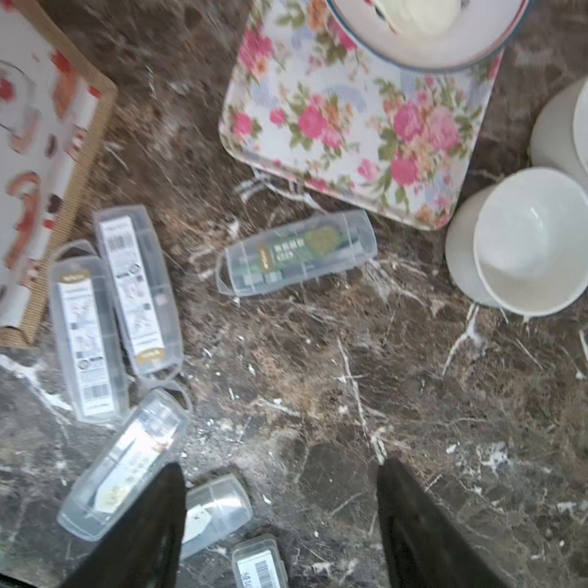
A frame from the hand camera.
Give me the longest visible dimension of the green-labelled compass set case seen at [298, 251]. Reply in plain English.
142mm.

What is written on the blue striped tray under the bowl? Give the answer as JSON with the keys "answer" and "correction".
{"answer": null, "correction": "The tray under the bowl isn't blue striped; it has a pink floral pattern on a pale background, and no writing can be seen on it."}

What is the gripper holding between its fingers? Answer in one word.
Nothing

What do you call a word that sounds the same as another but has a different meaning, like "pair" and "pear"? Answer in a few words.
A homophone

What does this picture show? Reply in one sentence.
A robot gripper's dark fingers reach over a brown marbled surface with several clear plastic cases, a patterned tray, a bowl and white cups.

